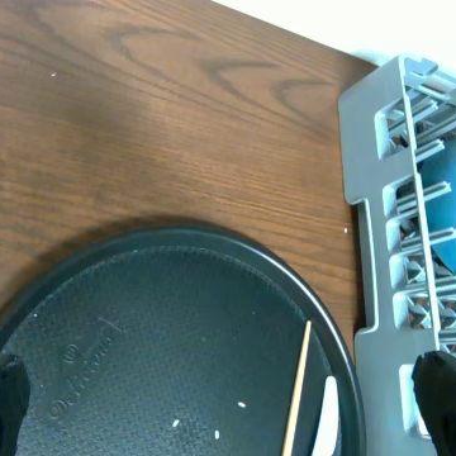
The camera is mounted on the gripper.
- Should the end effector go left or right so it's aligned with the thin wooden chopstick?
Options: left | right
- right
- Determine if the end effector, advanced 5 in along its pointing direction, would still be short of the thin wooden chopstick.
Options: Yes | No
- Yes
